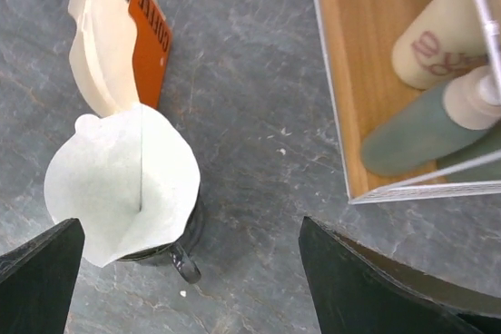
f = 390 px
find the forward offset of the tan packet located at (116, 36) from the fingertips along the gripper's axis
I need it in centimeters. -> That'd be 29.8 cm.
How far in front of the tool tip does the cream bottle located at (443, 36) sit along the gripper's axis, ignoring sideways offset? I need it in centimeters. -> Approx. 27.1 cm.
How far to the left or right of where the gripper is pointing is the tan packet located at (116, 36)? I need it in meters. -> About 0.078 m left, I think.
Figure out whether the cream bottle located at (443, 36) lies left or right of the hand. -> Easy: right.
